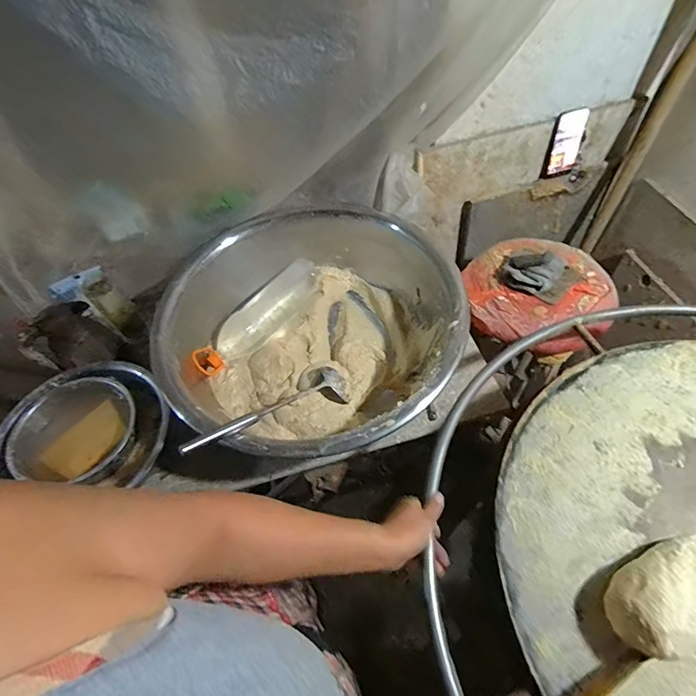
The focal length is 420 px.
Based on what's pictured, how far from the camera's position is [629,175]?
3.654ft

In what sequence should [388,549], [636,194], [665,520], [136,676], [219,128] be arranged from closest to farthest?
[136,676] < [388,549] < [665,520] < [219,128] < [636,194]

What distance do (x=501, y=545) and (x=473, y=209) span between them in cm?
86.8

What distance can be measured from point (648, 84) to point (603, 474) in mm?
982

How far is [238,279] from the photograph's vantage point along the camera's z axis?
1010 mm

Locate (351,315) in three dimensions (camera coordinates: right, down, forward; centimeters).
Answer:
(0.9, -7.7, 100.1)

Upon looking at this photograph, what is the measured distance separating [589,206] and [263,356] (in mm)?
1010

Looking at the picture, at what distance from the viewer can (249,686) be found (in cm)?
23.3

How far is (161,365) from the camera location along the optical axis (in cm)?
78.0

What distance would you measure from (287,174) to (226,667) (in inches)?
35.10

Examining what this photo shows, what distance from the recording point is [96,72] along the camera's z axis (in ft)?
2.355

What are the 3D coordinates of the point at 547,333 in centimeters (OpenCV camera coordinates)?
(34.3, -2.5, 72.5)

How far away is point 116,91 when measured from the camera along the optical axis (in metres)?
0.753

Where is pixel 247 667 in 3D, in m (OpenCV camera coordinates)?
(-0.057, 0.181, 0.239)

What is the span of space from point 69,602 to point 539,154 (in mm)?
1226

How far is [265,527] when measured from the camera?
0.418 metres

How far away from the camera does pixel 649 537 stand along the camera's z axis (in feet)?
1.697

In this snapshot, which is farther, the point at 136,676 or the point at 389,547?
the point at 389,547

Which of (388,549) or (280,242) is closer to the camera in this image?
(388,549)

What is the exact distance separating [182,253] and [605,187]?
1.137m

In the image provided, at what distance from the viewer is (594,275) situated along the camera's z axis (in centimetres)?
93.6

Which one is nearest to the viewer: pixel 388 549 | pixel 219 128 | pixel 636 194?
pixel 388 549

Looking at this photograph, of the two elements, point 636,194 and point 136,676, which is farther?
point 636,194
